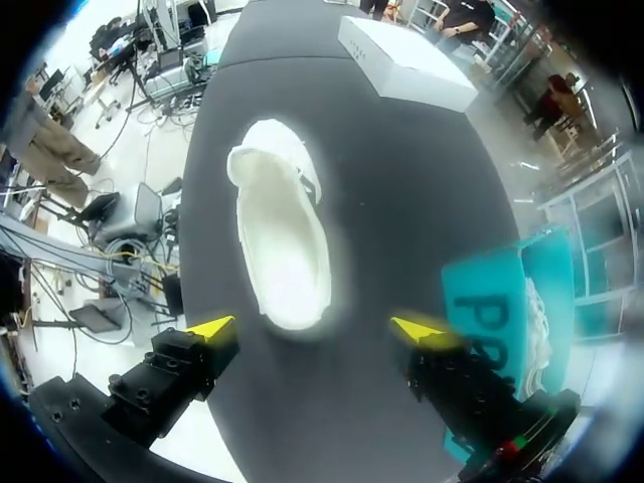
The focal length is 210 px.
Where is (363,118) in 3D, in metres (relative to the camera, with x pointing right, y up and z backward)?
(0.094, 0.249, -0.360)

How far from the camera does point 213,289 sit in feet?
0.876

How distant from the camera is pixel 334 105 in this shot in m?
0.362

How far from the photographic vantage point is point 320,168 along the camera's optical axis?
1.057 feet

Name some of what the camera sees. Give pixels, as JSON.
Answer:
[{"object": "shoe", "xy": [281, 240]}]

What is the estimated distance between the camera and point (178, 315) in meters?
0.802

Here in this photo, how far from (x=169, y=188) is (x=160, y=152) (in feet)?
1.367

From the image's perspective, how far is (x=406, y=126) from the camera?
1.209 feet

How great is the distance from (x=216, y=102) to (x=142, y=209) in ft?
2.427

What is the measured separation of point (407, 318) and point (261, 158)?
282 mm

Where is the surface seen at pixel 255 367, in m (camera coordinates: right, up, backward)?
(-0.083, -0.170, -0.249)

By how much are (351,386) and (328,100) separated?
1.686 feet

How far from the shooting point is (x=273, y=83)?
0.368 m

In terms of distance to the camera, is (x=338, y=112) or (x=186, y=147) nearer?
(x=338, y=112)

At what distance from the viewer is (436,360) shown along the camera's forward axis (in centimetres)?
6.1

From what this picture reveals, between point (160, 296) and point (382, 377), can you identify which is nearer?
point (382, 377)

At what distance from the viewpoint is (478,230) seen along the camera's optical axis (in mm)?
330

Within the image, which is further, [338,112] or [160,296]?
[160,296]
